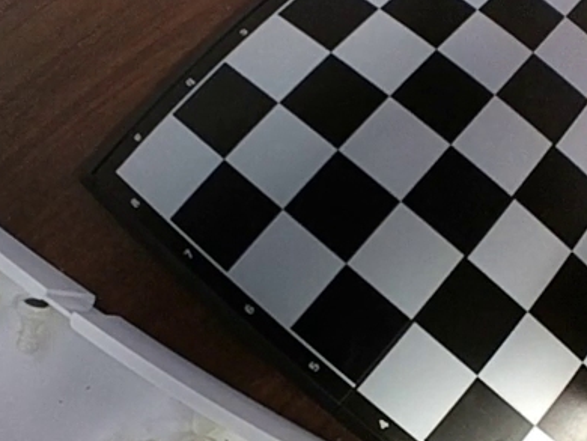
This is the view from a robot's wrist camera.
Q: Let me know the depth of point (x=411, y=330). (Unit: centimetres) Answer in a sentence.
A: It's about 17.8 centimeters away.
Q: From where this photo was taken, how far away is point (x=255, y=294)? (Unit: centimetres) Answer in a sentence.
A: It's 18.6 centimeters away.
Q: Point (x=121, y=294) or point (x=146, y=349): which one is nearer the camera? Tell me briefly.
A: Point (x=146, y=349), by the look of it.
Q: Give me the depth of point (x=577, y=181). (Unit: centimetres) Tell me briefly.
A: Estimated at 18.5 centimeters.
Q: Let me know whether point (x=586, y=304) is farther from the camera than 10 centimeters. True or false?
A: True
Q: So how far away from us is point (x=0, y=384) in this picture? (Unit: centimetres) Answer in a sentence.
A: Point (x=0, y=384) sits about 19.9 centimeters away.
